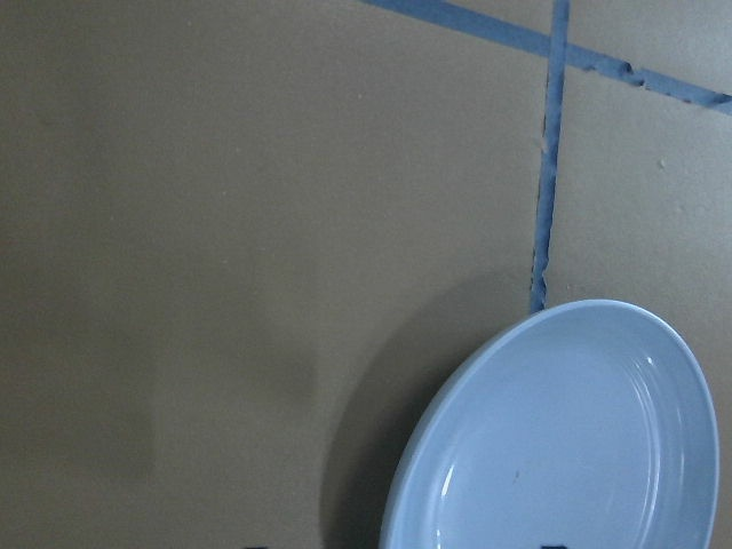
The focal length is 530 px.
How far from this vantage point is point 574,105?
9.82 inches

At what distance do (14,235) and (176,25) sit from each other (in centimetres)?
8.2

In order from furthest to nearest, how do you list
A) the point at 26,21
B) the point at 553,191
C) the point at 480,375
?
the point at 553,191
the point at 480,375
the point at 26,21

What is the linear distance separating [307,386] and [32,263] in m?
0.10

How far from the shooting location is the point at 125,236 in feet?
0.55

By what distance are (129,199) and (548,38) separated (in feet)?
0.63

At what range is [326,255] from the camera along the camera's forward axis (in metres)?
0.20

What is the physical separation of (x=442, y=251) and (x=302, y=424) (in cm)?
8.9

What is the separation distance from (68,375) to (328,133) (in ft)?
0.39

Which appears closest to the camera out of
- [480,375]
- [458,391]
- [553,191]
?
[458,391]

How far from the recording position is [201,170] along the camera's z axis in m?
0.18

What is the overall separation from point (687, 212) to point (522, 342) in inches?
5.63

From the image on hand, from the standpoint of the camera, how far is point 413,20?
20.9cm

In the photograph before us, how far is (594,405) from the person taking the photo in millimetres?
262

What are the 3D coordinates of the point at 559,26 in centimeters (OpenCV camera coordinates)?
(8.8, -11.4, 24.2)

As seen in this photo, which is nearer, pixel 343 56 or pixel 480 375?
pixel 343 56

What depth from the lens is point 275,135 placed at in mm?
188

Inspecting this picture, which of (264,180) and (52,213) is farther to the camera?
(264,180)

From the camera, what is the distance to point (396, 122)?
208mm

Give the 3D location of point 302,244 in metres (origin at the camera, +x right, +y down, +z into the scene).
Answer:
(-0.023, -0.012, 0.194)

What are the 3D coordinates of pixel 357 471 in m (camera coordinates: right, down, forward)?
(-0.004, 0.077, 0.210)

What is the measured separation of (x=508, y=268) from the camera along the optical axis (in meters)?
0.24
